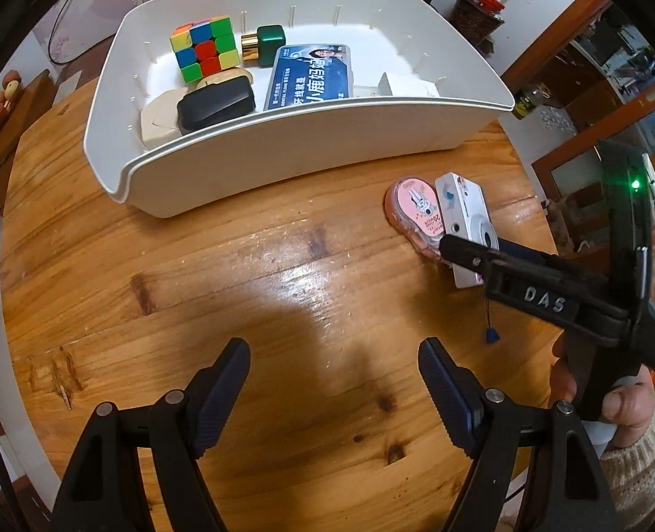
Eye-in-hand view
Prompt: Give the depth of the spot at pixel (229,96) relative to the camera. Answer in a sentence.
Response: Relative to the camera, the spot at pixel (229,96) sits at a depth of 5.9 inches.

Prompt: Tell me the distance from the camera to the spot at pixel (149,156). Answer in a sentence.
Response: The scene depth at the spot at pixel (149,156) is 3.6 inches.

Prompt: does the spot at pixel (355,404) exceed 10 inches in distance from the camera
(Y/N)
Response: N

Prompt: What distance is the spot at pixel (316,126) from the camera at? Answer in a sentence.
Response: Seen from the camera, the spot at pixel (316,126) lies at a depth of 4.9 inches.

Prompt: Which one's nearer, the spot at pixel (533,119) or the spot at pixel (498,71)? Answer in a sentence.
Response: Of the spot at pixel (498,71) and the spot at pixel (533,119), the one nearer the lens is the spot at pixel (498,71).

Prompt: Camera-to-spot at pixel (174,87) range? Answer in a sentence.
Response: Measured from the camera, the spot at pixel (174,87) is 7.2 inches away.

